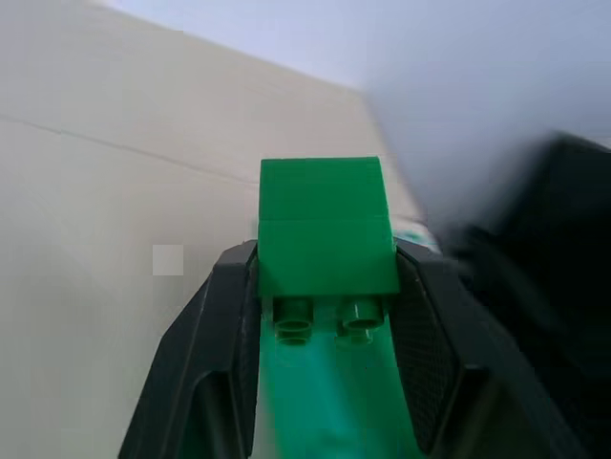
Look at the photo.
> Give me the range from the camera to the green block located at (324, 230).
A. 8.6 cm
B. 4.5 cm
A
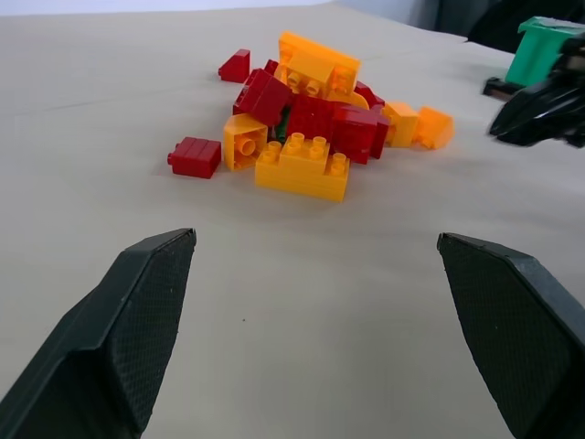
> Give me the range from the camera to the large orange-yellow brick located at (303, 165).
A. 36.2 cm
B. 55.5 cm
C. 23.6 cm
C
